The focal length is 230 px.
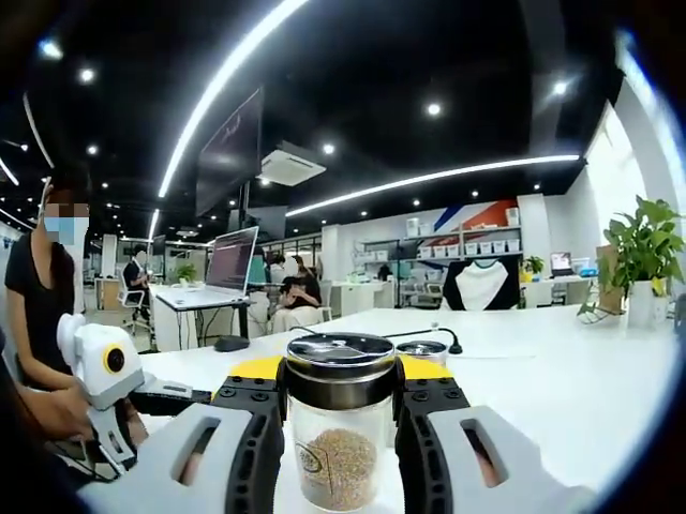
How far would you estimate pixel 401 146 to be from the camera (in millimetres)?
3105

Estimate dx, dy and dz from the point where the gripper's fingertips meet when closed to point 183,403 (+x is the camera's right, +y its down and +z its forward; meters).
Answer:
(-0.163, 0.086, 0.017)

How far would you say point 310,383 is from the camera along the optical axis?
0.270ft

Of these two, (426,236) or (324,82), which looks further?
(426,236)

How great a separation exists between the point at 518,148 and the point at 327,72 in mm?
3238

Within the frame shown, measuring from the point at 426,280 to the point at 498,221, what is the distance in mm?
2169

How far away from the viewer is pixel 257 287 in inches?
72.92

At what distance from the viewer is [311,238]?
5.996 metres

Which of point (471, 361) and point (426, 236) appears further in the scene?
point (426, 236)

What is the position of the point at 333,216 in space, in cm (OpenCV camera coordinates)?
(-19.0, -107.7, 593.9)

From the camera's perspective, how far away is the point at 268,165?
2.970 meters

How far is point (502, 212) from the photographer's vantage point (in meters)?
3.998

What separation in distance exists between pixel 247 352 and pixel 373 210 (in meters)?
5.561

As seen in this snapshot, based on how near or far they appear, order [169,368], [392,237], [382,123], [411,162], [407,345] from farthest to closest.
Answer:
1. [392,237]
2. [411,162]
3. [382,123]
4. [169,368]
5. [407,345]

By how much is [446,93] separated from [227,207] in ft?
15.568

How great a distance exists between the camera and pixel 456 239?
15.087 feet

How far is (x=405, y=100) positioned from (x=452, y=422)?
9.486 ft

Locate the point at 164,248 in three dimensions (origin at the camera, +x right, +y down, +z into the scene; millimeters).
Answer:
(-3193, -154, 3187)

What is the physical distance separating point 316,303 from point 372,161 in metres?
2.581

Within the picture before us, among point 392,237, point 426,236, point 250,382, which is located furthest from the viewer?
point 392,237

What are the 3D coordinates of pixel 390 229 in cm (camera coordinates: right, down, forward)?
(123.9, -69.5, 554.6)

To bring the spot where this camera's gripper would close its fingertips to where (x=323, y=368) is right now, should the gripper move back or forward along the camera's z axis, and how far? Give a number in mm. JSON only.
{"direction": "back", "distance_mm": 46}

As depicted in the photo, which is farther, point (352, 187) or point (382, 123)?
point (352, 187)

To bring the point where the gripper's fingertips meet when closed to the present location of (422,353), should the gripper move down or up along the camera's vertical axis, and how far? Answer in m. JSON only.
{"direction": "down", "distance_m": 0.033}

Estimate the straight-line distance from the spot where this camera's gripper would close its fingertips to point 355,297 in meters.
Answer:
3.416

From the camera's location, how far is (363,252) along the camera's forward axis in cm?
562.9

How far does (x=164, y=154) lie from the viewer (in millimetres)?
2554
